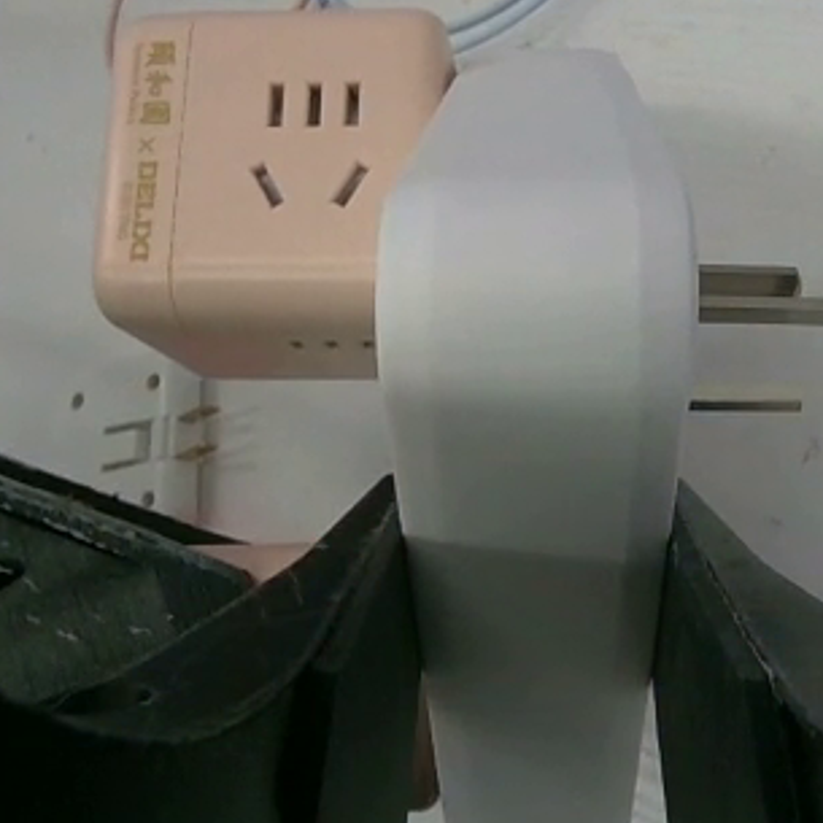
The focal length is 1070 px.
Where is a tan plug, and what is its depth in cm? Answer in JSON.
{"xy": [265, 128], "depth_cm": 17.3}
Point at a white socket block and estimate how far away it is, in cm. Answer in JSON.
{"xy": [535, 263], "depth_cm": 10.4}
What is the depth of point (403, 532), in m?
0.121
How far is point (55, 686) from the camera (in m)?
0.152
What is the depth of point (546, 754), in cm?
14.5
